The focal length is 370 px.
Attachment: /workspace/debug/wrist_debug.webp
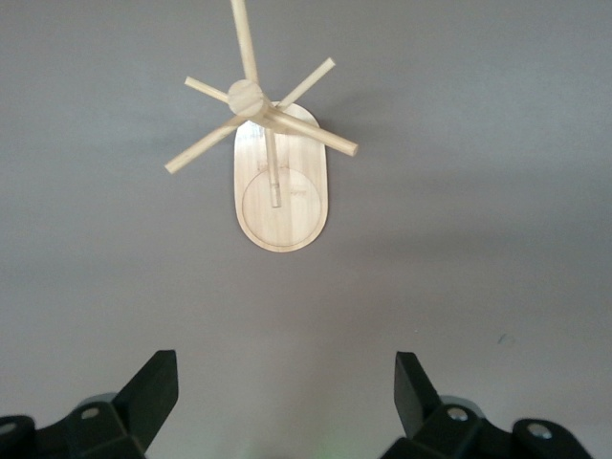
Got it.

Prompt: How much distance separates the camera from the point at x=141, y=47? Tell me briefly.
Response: About 514 mm from the camera.

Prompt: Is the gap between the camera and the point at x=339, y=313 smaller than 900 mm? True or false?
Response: True

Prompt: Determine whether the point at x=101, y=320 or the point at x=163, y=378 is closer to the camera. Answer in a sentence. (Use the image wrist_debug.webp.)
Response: It looks like the point at x=163, y=378 is nearer.

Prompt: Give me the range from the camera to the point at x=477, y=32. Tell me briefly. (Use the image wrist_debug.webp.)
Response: Somewhere near 510 mm.

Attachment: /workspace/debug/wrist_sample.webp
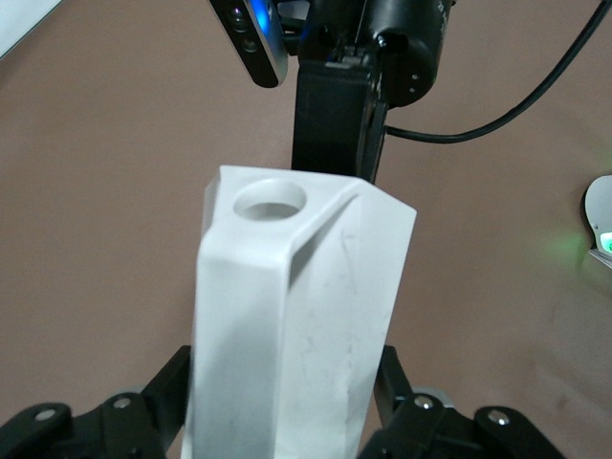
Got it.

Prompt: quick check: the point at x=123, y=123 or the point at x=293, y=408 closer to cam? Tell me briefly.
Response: The point at x=293, y=408.

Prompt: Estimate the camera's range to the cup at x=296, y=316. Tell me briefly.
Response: Roughly 115 mm from the viewpoint.

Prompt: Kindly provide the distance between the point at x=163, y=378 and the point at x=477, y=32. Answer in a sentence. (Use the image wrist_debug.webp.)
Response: It comes to 578 mm.

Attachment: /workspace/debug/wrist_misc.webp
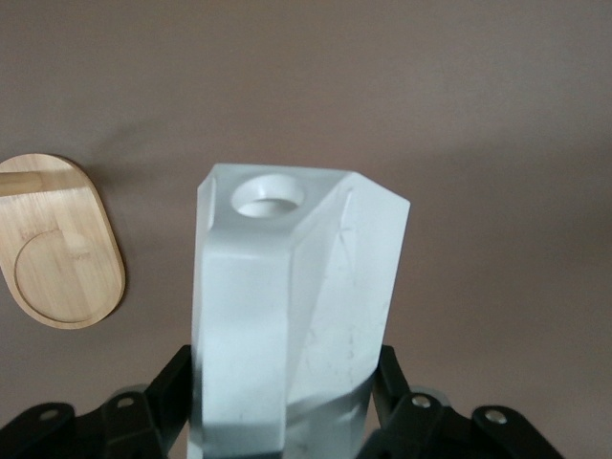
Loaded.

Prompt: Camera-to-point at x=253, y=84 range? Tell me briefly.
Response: Depth: 440 mm.

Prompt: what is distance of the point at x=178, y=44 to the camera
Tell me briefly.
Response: 425 mm, roughly.

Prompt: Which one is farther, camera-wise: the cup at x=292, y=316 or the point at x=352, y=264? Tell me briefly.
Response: The point at x=352, y=264, I'd say.

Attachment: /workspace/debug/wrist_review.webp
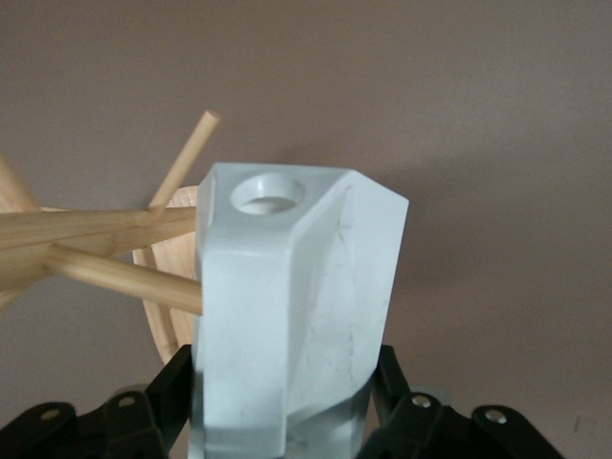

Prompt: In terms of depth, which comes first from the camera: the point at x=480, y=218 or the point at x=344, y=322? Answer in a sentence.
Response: The point at x=344, y=322 sits closer.

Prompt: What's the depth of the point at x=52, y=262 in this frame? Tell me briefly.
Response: Roughly 119 mm.

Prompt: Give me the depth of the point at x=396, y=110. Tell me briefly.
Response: 386 mm from the camera.

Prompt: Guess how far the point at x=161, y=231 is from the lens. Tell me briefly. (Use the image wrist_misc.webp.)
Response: Around 464 mm.

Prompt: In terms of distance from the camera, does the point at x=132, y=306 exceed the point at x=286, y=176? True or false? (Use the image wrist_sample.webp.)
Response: True

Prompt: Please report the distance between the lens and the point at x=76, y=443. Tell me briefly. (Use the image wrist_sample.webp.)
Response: Close to 100 mm.

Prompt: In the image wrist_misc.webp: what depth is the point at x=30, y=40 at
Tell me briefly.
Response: 412 mm.

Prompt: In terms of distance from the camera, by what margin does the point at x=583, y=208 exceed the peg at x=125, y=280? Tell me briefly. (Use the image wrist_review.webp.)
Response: Estimated 300 mm.

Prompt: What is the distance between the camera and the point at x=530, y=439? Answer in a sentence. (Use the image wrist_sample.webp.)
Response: It's roughly 93 mm from the lens.

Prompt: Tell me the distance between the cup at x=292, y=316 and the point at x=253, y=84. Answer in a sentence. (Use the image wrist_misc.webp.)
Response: They're about 402 mm apart.

